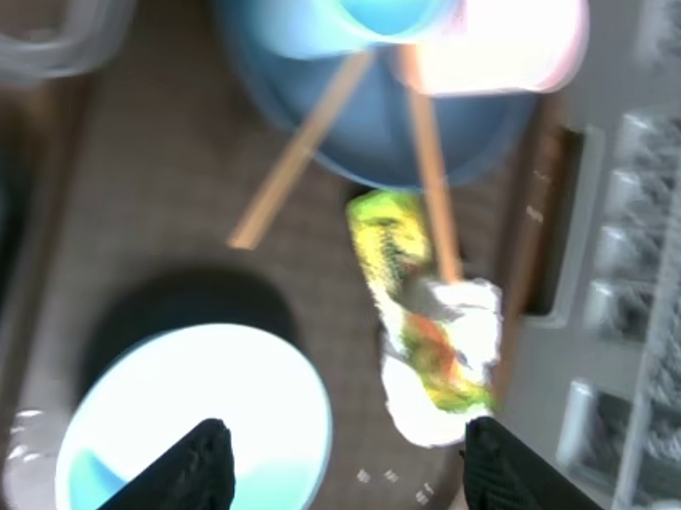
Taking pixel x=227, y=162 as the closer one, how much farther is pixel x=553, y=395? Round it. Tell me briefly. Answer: Something like 10 cm.
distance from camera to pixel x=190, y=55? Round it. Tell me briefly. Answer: It's 26 cm away.
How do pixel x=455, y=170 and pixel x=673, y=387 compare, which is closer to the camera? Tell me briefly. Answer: Pixel x=455, y=170, it seems.
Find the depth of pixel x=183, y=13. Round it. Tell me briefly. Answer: Around 25 cm.
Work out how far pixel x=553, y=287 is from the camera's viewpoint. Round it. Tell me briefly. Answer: 38 cm, roughly.
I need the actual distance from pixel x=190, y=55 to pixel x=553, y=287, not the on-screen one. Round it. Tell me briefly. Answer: Around 29 cm.
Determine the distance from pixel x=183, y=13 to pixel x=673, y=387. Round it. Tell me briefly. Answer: Somewhere around 52 cm.
